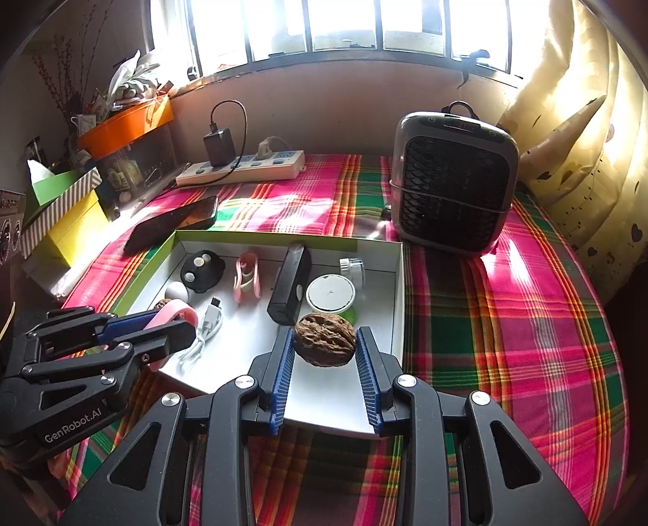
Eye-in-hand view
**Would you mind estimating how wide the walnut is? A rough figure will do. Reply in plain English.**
Roughly 3 cm.

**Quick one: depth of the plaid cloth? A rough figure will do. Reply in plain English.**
Its depth is about 17 cm.

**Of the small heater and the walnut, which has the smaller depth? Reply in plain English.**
The walnut sits closer.

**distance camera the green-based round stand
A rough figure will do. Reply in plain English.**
About 17 cm from the camera.

